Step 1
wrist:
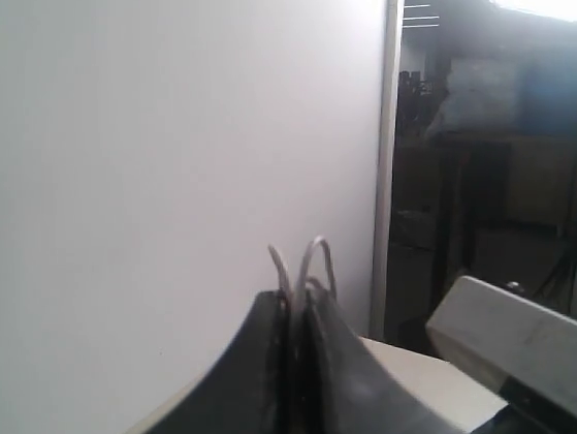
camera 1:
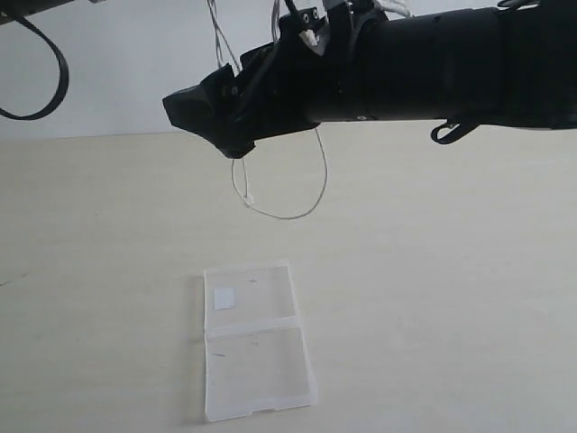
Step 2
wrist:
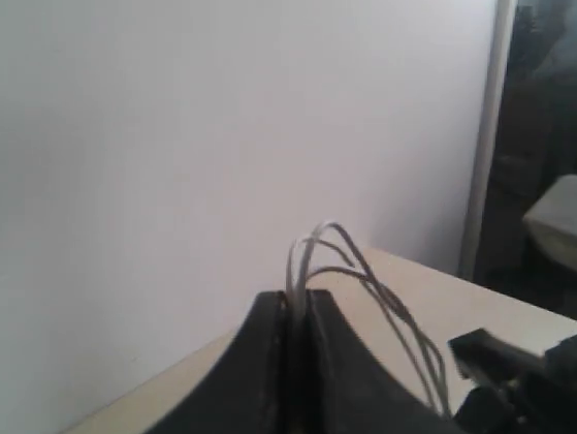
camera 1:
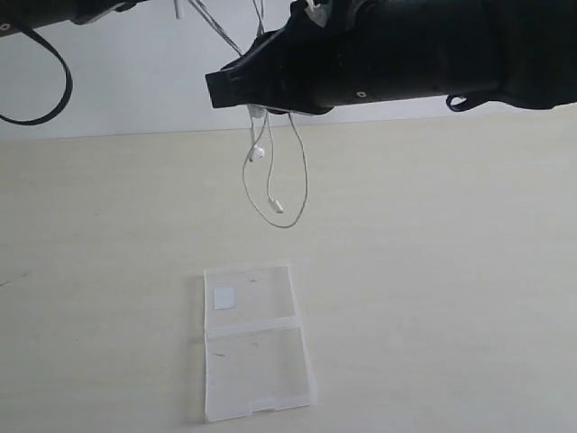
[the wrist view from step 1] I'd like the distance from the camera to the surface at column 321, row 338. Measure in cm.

9.3 cm

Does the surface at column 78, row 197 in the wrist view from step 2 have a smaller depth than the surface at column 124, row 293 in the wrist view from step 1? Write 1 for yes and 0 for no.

1

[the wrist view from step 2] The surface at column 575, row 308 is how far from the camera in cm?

229.7 cm

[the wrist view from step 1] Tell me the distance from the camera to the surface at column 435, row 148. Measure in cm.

260.6 cm

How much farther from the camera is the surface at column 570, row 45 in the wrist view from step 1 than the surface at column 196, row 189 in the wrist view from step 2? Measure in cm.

152.5 cm

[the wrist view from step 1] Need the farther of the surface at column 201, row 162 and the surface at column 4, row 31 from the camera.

The surface at column 201, row 162

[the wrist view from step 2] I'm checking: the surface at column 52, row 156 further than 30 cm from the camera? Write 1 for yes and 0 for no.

1

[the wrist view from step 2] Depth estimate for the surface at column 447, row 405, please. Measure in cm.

64.1 cm

